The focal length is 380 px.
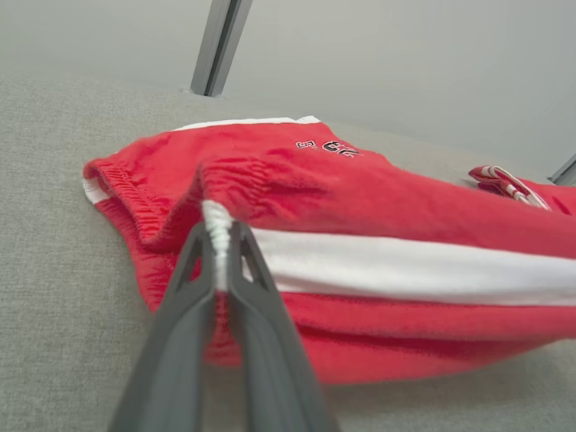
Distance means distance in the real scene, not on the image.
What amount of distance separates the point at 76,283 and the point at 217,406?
95 millimetres

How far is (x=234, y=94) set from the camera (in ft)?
2.352

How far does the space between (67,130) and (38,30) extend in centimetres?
42.2

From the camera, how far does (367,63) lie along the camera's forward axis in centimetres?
75.2

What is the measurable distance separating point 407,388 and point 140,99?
1.069ft

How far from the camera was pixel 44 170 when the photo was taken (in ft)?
0.750

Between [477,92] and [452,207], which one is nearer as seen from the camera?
[452,207]

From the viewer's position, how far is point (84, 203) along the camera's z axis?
222 mm

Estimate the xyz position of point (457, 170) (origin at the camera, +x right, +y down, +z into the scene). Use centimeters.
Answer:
(20.9, -5.8, 50.3)

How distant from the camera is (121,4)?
55.0 centimetres

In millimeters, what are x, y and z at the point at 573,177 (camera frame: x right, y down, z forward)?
(757, -105, 1098)

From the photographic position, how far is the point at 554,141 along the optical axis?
3.396ft

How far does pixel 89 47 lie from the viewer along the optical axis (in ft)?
1.895

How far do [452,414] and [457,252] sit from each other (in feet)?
0.506

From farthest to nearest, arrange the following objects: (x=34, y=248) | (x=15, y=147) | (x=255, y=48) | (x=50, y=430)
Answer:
(x=255, y=48) > (x=15, y=147) > (x=34, y=248) > (x=50, y=430)

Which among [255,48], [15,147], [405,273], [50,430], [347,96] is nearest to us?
[405,273]

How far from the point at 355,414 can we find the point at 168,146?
0.211 m

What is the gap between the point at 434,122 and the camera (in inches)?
35.42

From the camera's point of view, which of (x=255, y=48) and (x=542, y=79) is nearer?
(x=255, y=48)

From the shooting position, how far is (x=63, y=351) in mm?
160

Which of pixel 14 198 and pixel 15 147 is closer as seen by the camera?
pixel 14 198

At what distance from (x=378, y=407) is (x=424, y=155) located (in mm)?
362

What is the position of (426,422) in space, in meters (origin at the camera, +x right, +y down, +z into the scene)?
(0.076, 0.114, 0.220)
